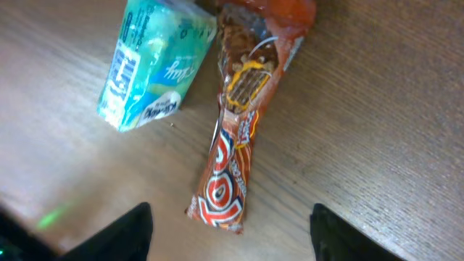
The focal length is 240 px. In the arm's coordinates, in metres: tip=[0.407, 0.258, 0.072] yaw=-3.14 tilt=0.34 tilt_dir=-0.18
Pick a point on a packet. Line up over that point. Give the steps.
Packet: at (168, 28)
Going straight down, the gripper lands at: (267, 140)
Error right in the picture ≈ -0.042 m
Error up in the picture ≈ 0.071 m
Picture right, in the arm's axes = (cos(yaw), sin(yaw)) = (cos(-3.14), sin(-3.14)) = (-1.000, -0.002)
Picture up, in the arm's axes = (-sin(yaw), cos(yaw)) = (0.002, -1.000)
Move = error right · picture right + error up · picture up = -0.042 · (-1.000, -0.002) + 0.071 · (0.002, -1.000) = (0.042, -0.071) m
Goal = tip + move = (0.407, 0.258) + (0.042, -0.071) = (0.449, 0.187) m
Length of the move = √(0.042² + (-0.071)²) = 0.082 m
Lined up already (within 0.02 m)? 0.082 ≥ 0.02, so no
